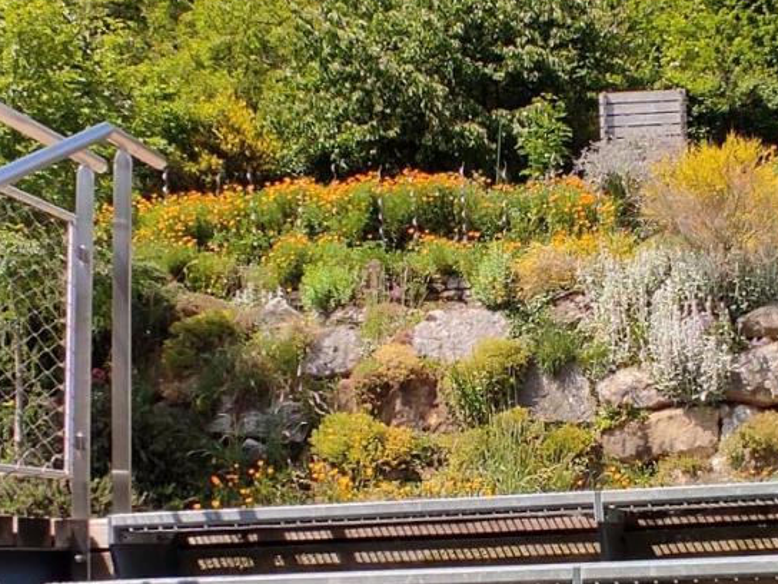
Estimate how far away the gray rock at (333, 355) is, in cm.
746.1
